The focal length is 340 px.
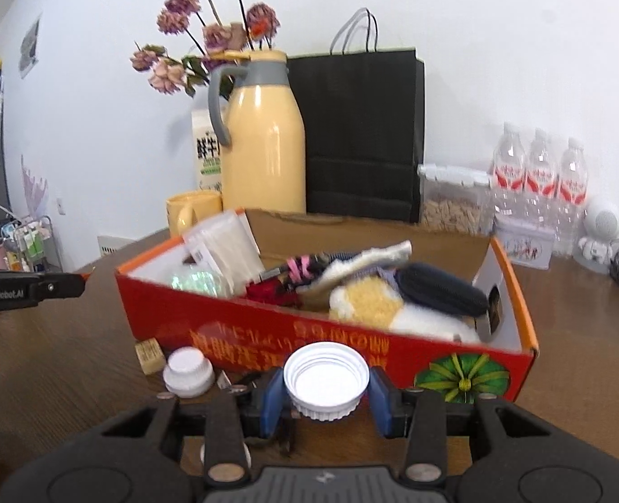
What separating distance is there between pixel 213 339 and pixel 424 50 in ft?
2.045

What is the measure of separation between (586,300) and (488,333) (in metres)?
0.258

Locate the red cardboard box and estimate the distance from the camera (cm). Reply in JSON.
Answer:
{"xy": [308, 331], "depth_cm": 20.0}

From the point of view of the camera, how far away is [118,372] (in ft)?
0.800

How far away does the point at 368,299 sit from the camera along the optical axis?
236 mm

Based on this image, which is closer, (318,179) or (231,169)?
(231,169)

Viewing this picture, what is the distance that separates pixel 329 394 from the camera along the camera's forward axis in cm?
13.0

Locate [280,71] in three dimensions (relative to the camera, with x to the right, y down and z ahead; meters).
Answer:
(-0.049, -0.287, 0.477)

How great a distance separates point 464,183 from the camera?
458 millimetres

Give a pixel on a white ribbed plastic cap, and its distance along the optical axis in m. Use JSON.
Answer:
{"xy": [326, 380], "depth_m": 0.136}

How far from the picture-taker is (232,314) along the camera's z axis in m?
0.218

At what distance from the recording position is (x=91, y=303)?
36.2 cm

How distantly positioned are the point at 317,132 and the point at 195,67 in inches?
12.73

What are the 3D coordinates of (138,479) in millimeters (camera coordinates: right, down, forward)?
(-32, 40, 44)

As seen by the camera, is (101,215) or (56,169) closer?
(101,215)

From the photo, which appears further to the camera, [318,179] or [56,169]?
[56,169]

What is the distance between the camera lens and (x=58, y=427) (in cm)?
17.7

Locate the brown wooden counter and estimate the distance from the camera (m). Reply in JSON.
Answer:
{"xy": [597, 353], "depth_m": 0.241}

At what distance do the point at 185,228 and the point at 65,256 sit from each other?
151.9 cm

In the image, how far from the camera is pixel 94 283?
418mm
